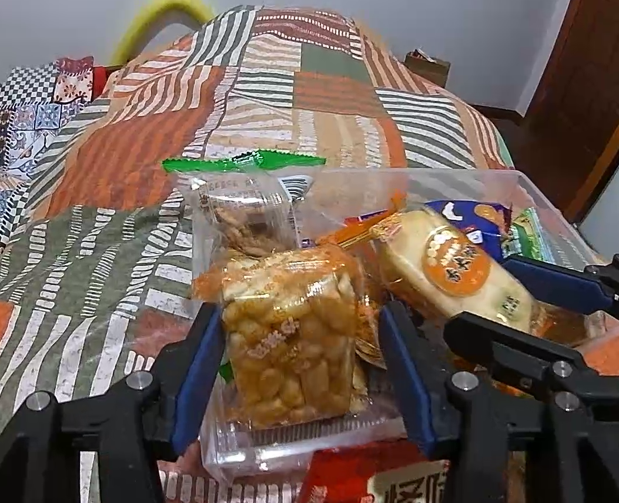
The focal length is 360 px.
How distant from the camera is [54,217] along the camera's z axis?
0.272m

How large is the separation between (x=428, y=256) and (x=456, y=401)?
0.250 feet

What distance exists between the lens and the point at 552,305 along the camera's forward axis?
0.148 metres

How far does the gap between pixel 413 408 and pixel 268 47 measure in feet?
1.786

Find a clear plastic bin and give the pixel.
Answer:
(532, 187)

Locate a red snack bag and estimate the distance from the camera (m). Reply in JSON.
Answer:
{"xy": [374, 498], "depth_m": 0.099}

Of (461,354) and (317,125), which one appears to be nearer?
(461,354)

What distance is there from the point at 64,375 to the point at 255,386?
0.442 ft

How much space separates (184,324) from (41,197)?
32.6 cm

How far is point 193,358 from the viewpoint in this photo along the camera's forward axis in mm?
88

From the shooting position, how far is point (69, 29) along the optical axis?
1.006 meters

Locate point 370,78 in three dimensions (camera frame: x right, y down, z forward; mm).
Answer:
(95, -262, 500)

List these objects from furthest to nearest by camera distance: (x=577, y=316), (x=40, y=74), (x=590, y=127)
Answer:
(x=590, y=127), (x=40, y=74), (x=577, y=316)

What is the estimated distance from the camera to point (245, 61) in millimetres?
461

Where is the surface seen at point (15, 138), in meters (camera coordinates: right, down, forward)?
(-0.682, -0.242, 0.599)

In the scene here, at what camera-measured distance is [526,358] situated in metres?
0.100

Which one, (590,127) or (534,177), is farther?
(534,177)

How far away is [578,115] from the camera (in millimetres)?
1541

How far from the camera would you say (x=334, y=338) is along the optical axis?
0.124 meters
